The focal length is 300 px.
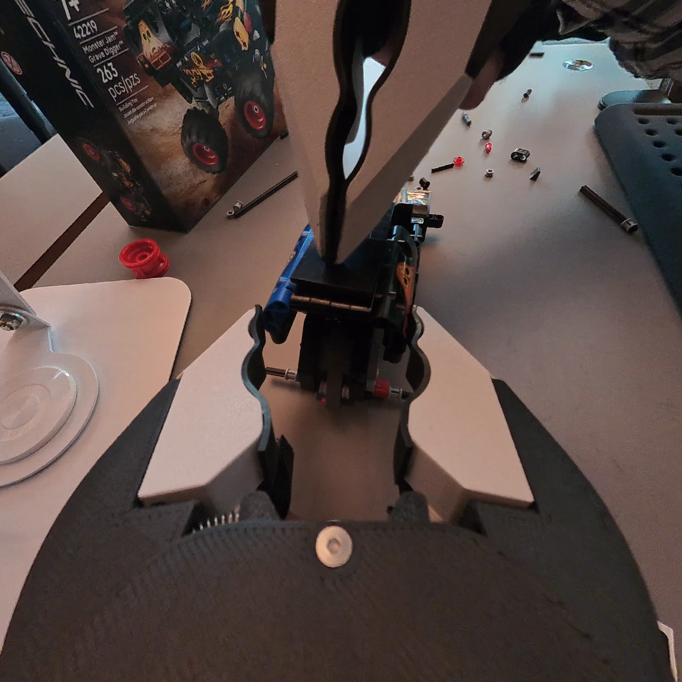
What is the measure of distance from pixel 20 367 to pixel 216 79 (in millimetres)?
279

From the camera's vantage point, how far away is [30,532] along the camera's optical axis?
15.6cm

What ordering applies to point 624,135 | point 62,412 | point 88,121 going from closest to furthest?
point 62,412
point 88,121
point 624,135

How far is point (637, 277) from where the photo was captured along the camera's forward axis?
0.219 metres

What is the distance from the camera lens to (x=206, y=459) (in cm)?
6.7

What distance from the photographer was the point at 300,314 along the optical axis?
0.221m

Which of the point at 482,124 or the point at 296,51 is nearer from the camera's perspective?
the point at 296,51

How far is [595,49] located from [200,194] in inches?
23.01

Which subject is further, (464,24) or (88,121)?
(88,121)

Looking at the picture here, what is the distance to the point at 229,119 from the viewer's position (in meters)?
0.285

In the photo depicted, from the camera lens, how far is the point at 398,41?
0.269 feet

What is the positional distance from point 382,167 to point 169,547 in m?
0.105

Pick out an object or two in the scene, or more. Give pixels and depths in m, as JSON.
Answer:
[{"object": "bench", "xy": [519, 330], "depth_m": 0.204}]

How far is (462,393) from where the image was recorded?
0.085 meters

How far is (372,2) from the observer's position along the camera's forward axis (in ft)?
0.299

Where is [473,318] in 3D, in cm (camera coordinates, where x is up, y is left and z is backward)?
(1.5, -9.4, -21.1)

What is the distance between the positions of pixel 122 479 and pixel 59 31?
25.1 cm

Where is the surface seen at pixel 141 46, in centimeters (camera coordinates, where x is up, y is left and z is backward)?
(20.0, 13.5, -20.0)
